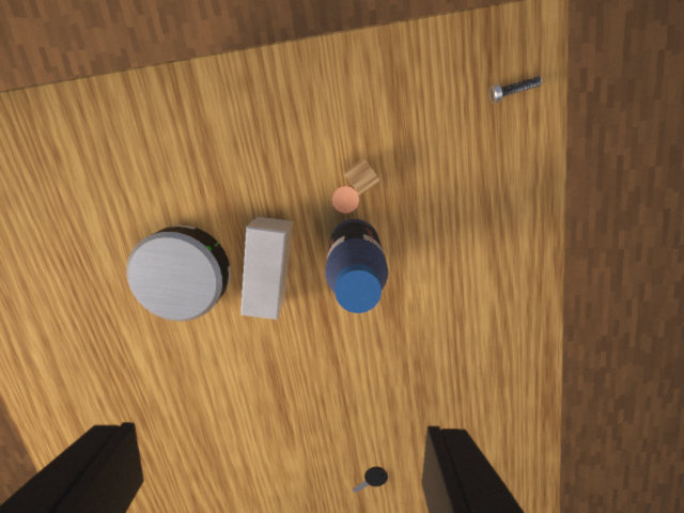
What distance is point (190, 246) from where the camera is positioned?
1.086 ft

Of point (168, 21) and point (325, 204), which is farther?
point (168, 21)

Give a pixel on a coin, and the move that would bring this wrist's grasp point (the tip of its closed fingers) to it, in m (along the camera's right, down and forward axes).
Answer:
[345,199], offset (0.015, -0.090, 0.276)

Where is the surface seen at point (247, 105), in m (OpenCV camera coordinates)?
(-0.081, -0.129, 0.329)

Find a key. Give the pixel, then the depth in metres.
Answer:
(373, 478), 0.445 metres

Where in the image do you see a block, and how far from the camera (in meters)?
(265,267), 0.327 meters

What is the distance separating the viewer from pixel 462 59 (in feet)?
1.039

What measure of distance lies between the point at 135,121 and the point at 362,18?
0.770 metres

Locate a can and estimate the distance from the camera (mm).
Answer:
[179, 273], 338 mm

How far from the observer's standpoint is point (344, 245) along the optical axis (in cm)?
27.9

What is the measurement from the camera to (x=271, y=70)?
1.053 feet

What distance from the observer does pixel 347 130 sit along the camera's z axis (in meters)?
0.335

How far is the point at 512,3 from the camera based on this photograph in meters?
0.305

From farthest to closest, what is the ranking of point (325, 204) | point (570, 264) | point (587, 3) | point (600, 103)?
point (570, 264)
point (600, 103)
point (587, 3)
point (325, 204)

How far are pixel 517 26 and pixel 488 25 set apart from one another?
23mm

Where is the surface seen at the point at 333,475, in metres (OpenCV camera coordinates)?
(-0.009, 0.253, 0.448)

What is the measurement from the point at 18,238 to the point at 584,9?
3.843 ft

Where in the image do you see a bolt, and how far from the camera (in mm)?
(512, 89), 313 mm

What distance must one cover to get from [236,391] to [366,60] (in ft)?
1.142

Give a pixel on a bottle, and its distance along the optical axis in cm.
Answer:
(356,266), 25.3 cm

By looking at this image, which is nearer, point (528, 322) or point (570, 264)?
point (528, 322)

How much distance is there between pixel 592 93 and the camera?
960 millimetres

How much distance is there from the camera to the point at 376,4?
2.981ft
